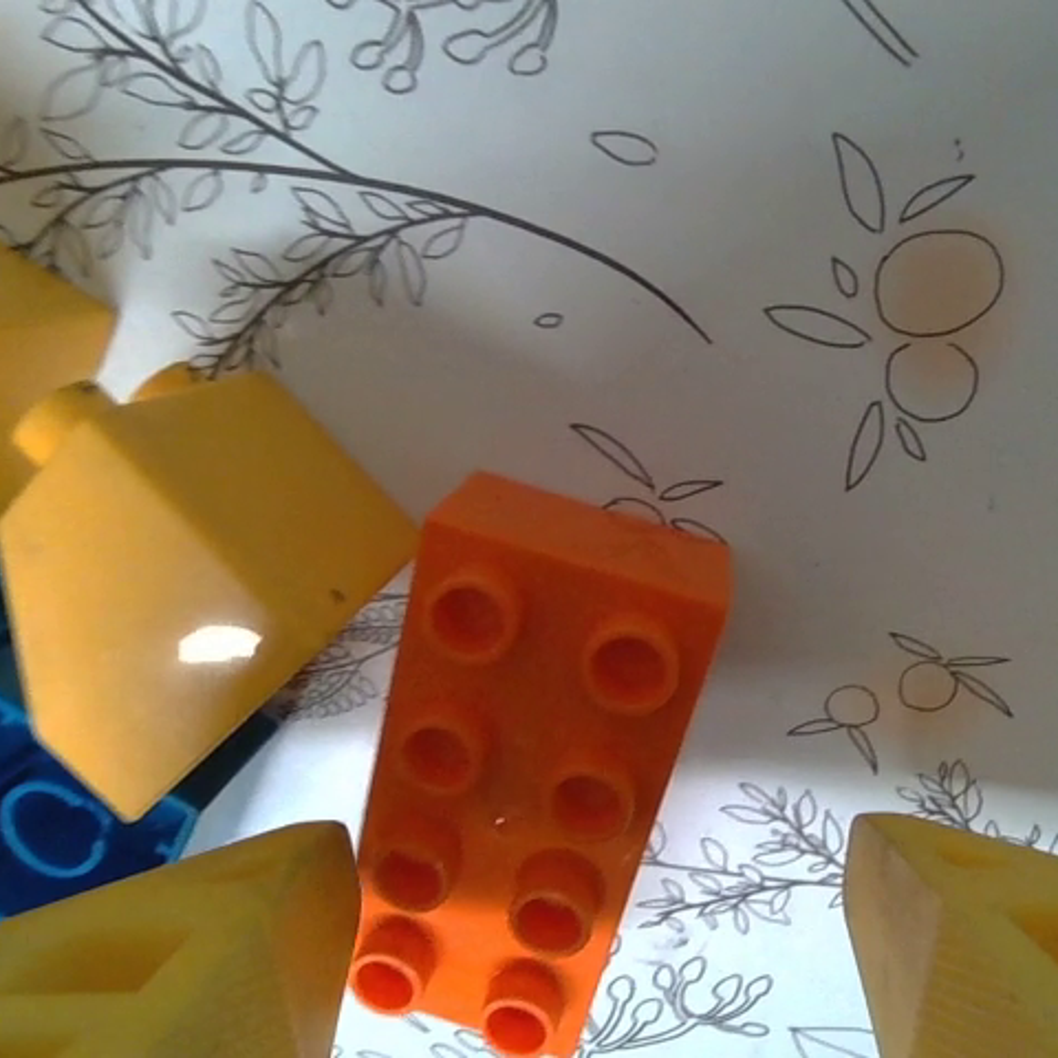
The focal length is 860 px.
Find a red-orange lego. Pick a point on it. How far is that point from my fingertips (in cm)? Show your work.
Where the fingertips would meet: at (601, 856), depth ~ 9.3 cm
Red-orange lego: at (541, 750), depth ~ 9.2 cm
Forward = object depth - fingertip depth = 9.2 - 9.3 = -0.1 cm
Right of the fingertips ~ -0.6 cm
Down from the fingertips ~ -1.2 cm
Total distance = sqrt(forward**2 + right**2 + down**2) = sqrt((-0.1)**2 + (-0.6)**2 + (-1.2)**2) = 1.3 cm
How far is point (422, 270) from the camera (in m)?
0.097
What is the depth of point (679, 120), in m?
0.088
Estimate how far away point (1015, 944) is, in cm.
6.3
